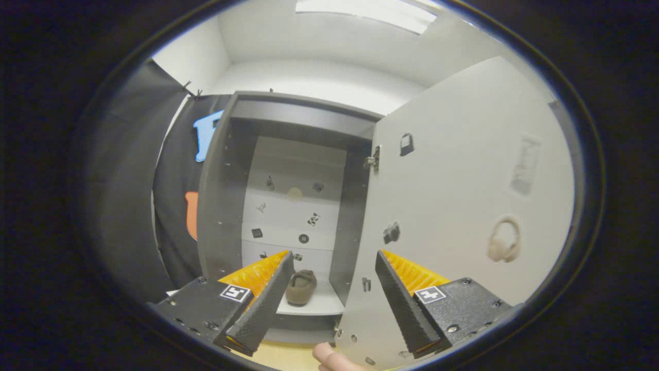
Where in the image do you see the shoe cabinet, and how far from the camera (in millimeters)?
[226, 195], 376 millimeters

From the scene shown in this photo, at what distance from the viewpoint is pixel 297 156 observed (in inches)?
23.98

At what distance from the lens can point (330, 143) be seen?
0.547 metres

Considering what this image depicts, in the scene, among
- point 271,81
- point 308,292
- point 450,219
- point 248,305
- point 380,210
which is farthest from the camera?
point 271,81

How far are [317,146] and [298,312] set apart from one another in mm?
660

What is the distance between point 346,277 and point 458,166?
43.0 cm

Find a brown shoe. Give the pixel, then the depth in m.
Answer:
[301,287], 0.435 m

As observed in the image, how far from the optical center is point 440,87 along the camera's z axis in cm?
16.6

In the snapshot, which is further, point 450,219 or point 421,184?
point 421,184

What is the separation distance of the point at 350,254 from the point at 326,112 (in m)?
0.419

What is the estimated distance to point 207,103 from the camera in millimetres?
697

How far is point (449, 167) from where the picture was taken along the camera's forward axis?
165 mm

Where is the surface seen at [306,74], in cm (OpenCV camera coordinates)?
(-24.0, -115.8, 110.3)

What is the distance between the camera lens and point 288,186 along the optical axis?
0.590 meters

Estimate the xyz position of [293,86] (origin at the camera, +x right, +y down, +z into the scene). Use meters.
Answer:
(-0.321, -0.953, 1.059)

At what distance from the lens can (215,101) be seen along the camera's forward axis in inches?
28.04

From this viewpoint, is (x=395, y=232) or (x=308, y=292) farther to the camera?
(x=308, y=292)

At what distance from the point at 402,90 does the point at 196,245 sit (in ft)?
6.589

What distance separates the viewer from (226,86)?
0.963 meters
